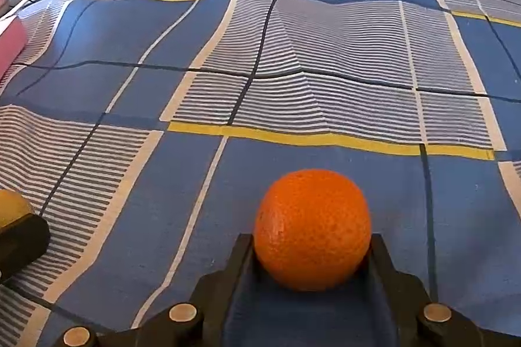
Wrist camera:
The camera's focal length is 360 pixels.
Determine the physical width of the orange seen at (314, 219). Approx. 3.5 cm.
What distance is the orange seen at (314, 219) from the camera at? Approx. 9.8 cm.
